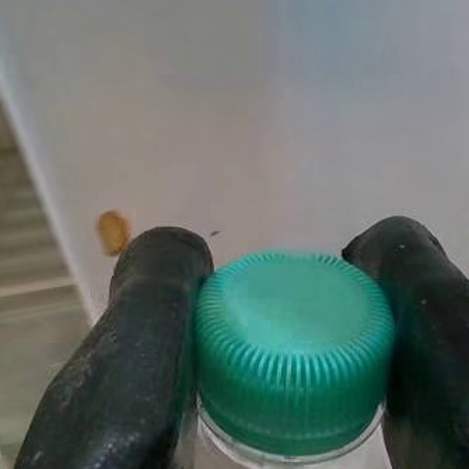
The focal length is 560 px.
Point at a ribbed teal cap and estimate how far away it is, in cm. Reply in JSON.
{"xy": [293, 325], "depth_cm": 7.4}
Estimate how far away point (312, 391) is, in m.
0.069
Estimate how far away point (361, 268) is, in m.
0.092
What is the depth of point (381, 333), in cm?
7.5
